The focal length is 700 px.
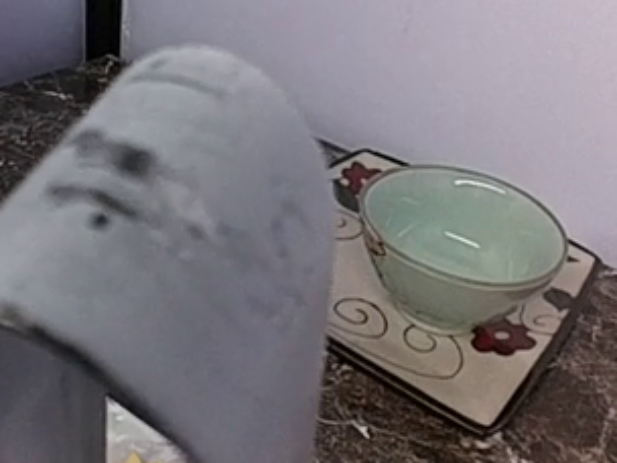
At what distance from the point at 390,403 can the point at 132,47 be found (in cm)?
53.9

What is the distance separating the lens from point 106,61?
69.2 centimetres

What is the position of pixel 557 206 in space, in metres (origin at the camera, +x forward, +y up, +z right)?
(0.538, 0.016, 0.200)

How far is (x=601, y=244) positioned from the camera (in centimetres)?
52.8

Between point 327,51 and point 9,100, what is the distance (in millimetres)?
294

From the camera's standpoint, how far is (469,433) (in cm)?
34.3

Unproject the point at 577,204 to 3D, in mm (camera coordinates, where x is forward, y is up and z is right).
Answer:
(527, 17, 214)

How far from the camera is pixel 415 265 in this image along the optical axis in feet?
1.101

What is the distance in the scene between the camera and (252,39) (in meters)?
0.644

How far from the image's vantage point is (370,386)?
36.3 centimetres

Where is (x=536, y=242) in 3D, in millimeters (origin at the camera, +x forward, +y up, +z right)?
(384, -8, 130)

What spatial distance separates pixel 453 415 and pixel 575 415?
87 mm

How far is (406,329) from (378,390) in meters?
0.045

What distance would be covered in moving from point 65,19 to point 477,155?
1.490ft

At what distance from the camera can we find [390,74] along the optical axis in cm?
57.8

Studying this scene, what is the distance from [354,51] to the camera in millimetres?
588

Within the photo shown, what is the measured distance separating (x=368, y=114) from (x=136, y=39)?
291 mm

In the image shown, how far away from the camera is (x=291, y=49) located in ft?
2.044
